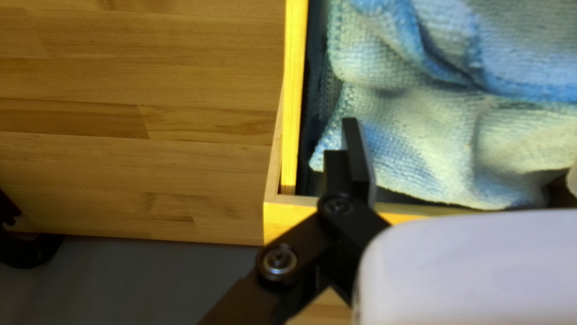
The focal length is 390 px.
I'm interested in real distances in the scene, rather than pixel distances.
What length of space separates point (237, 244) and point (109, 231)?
16.9 centimetres

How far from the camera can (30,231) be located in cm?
54.6

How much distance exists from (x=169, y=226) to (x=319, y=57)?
0.414 meters

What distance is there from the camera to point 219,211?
474 mm

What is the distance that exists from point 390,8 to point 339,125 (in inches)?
2.19

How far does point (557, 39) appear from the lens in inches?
4.71

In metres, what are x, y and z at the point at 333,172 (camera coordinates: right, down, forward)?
(0.014, 0.003, 0.121)

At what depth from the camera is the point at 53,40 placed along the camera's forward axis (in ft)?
1.028

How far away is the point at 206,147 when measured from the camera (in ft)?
1.279

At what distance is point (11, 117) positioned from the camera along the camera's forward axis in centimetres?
38.5

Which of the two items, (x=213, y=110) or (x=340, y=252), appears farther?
(x=213, y=110)

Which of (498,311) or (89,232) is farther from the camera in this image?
(89,232)

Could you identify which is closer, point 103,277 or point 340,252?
point 340,252

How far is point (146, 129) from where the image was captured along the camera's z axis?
380mm

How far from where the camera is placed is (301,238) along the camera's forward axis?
10.0cm

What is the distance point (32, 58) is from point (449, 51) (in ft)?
1.118

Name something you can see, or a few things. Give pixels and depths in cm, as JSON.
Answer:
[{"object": "open wooden drawer", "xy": [293, 62], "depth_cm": 12.4}, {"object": "light blue towel", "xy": [456, 95], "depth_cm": 13.8}]

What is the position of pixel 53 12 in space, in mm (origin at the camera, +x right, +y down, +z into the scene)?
(-175, -112, 295)
